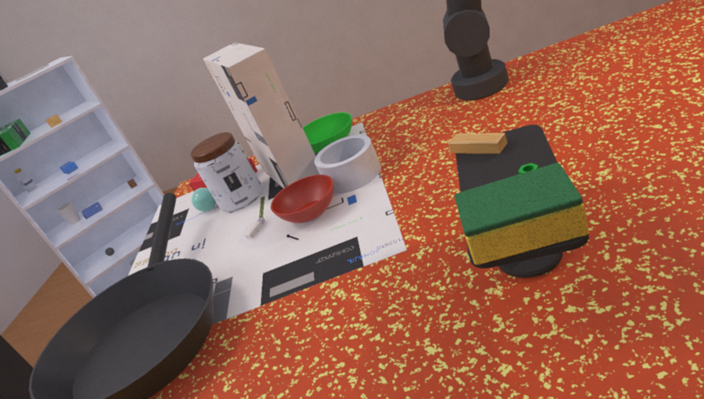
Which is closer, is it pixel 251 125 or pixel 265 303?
pixel 265 303

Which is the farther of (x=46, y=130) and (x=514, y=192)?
(x=46, y=130)

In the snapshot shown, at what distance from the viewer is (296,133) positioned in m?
0.830

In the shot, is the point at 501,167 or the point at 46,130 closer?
the point at 501,167

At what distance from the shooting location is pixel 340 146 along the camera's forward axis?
0.861m

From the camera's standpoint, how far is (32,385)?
61.4 centimetres

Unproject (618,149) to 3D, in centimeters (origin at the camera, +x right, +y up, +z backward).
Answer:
(32.4, 6.1, -64.3)

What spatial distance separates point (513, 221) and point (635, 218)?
0.705 feet

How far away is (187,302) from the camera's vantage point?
712 millimetres

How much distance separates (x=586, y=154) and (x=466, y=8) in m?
0.328

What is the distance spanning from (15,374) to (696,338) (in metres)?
2.151

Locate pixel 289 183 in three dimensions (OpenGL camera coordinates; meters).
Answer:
(-0.101, 0.026, -0.850)

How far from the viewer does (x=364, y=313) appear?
1.867ft

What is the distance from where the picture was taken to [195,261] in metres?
0.711

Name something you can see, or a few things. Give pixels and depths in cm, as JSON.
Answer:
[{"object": "ball", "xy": [202, 199], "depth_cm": 91.9}, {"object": "jar", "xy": [227, 172], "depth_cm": 86.1}, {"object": "box", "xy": [263, 111], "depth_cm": 79.5}, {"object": "plug", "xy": [255, 229], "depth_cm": 80.4}]

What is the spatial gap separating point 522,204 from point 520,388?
0.150 metres

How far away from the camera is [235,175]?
869 millimetres

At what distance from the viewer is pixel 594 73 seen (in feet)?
2.715
